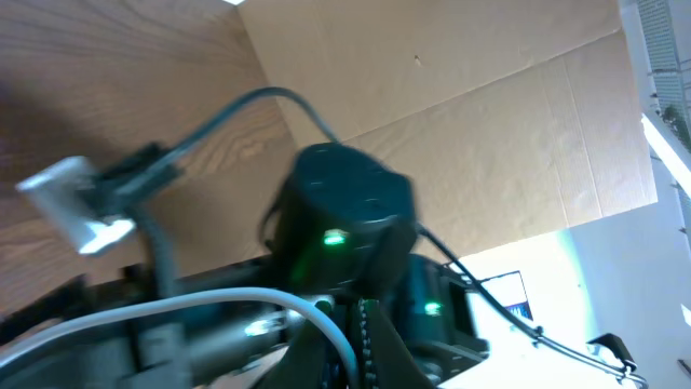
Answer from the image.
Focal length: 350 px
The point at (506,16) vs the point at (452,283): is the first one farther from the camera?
Yep
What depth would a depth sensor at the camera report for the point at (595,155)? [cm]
81.7 cm
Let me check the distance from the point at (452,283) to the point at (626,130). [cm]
80.2 cm
